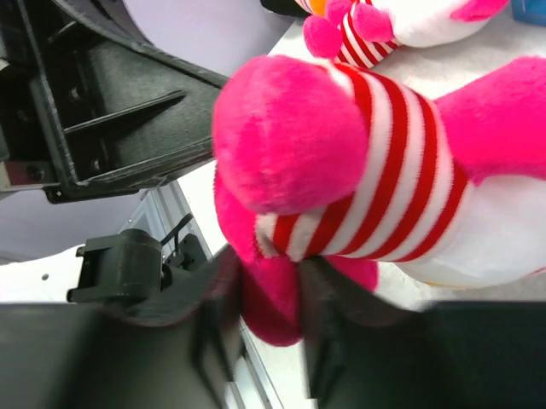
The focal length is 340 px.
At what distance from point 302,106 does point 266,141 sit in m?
0.011

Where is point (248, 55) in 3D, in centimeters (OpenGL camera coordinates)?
(-3.8, 24.9, -56.4)

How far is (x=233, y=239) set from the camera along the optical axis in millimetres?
115

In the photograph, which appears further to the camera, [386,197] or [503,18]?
[503,18]

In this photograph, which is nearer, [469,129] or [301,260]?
[469,129]

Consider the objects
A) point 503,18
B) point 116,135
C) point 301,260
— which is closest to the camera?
point 301,260

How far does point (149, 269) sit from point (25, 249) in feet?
1.344

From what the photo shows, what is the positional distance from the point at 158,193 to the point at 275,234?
0.544 metres

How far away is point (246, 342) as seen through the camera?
0.357 metres

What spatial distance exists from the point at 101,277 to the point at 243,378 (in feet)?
0.571

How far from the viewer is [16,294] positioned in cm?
32.2

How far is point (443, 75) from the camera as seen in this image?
32.9 cm

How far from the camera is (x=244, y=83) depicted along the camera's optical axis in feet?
0.240

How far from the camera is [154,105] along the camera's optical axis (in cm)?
12.6

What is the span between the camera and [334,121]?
0.072 m

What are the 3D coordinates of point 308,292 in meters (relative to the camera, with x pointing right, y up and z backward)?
(0.010, -0.025, -0.094)

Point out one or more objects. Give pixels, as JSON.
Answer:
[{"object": "toy", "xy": [375, 170]}]

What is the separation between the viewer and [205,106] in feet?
0.402
